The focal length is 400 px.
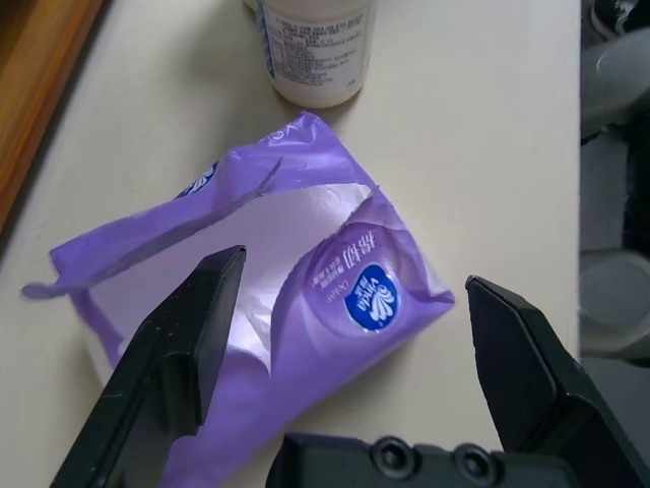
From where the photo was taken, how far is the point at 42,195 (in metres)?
0.214

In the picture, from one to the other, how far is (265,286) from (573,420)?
10.2 centimetres

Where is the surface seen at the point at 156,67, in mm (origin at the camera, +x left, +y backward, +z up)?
(101, -240, 107)

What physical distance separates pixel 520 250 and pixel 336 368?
0.440 feet

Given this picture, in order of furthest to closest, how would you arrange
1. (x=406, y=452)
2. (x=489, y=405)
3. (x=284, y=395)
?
(x=284, y=395)
(x=489, y=405)
(x=406, y=452)

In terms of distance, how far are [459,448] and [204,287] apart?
57 millimetres

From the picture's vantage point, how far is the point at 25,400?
0.180 metres

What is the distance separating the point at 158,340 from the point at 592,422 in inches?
2.96

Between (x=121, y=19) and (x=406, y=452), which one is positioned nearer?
(x=406, y=452)

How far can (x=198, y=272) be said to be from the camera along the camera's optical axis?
9.0 centimetres

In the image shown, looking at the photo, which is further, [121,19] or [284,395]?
[121,19]

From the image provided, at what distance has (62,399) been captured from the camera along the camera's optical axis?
0.180 metres

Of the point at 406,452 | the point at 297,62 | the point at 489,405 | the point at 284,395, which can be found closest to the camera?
the point at 406,452

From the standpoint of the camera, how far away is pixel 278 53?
0.633 ft

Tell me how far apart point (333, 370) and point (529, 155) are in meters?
0.178

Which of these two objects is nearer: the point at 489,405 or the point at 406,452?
the point at 406,452

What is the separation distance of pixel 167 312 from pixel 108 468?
0.029m

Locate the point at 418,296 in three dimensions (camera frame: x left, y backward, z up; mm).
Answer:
(-35, -150, -19)

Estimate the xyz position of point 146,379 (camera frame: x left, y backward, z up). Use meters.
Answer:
(0.029, -0.065, -0.022)

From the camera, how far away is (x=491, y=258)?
21.3 centimetres

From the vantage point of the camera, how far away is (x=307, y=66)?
19.5 cm

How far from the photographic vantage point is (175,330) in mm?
73

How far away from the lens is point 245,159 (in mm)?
159
